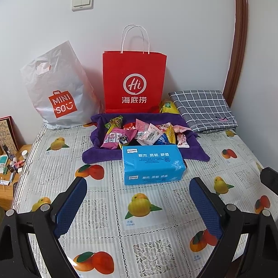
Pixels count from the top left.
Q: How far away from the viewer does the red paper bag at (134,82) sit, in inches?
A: 18.8
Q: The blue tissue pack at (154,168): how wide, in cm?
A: 10.2
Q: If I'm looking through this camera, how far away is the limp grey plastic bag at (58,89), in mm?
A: 391
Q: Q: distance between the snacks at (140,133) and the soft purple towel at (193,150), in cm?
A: 17.4
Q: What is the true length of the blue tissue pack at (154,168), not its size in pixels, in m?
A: 0.149
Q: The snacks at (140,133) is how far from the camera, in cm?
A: 44.0
